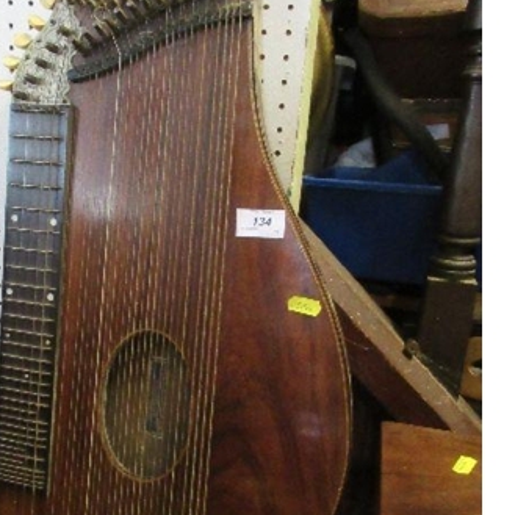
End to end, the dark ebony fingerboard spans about 336 mm.
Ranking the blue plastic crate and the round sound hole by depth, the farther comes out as the blue plastic crate.
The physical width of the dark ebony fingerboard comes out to 47 mm.
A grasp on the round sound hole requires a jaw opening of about 74 mm.
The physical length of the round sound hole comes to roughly 128 mm.
